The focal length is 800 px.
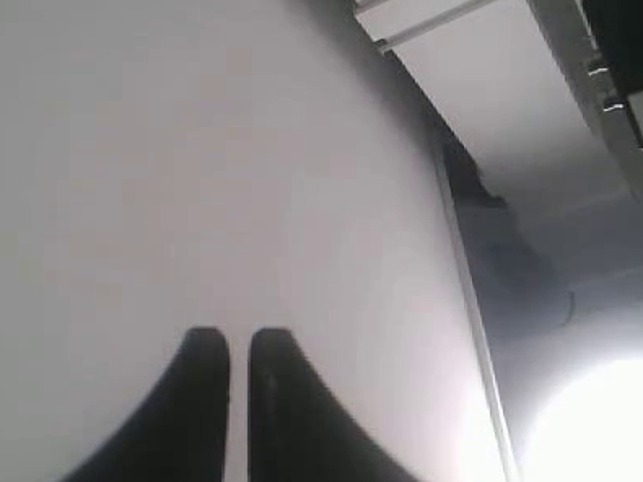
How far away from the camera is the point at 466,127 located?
3813 millimetres

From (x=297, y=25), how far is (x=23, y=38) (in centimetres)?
138.6

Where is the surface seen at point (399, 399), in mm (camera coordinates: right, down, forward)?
(184, 379, 1977)

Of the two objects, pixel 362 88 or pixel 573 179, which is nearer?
pixel 362 88

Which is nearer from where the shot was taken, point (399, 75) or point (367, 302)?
point (367, 302)

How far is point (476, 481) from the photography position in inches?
89.19

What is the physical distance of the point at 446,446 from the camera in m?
2.155

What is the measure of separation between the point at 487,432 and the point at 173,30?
160.4cm

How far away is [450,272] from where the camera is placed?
9.707 feet

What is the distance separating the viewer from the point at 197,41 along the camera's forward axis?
1.725 meters

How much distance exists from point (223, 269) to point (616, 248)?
11.922 feet

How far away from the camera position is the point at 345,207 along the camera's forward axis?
2.186m

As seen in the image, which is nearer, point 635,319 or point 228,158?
point 228,158

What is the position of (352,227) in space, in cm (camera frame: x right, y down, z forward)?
(8.2, -3.8, 216.1)

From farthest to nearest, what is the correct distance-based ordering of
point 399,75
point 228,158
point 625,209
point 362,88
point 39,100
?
point 625,209
point 399,75
point 362,88
point 228,158
point 39,100

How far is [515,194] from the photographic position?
445.0 cm

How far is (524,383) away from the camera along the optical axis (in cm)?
398.4

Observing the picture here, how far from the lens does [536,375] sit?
402.2 centimetres

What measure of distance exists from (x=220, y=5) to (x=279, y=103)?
11.20 inches

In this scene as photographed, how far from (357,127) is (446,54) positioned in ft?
3.052

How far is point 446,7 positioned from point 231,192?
190.3cm

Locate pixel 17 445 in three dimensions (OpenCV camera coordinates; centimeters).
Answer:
(-33.2, 22.3, 86.6)

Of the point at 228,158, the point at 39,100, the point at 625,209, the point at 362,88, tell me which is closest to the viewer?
the point at 39,100
